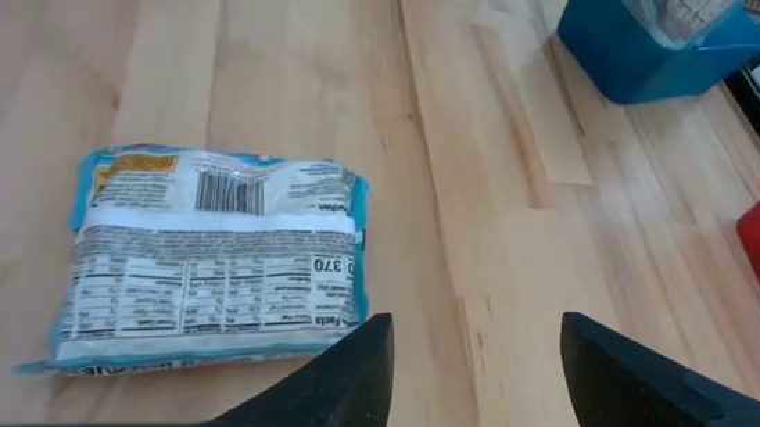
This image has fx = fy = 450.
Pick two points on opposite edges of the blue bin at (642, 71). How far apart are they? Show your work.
Physical size ≈ 18.5 cm
Edges: (572, 51), (759, 51)
Apparent size = 759 - 572 = 187 px
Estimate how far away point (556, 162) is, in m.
0.351
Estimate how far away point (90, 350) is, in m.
0.165
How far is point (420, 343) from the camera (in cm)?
24.3
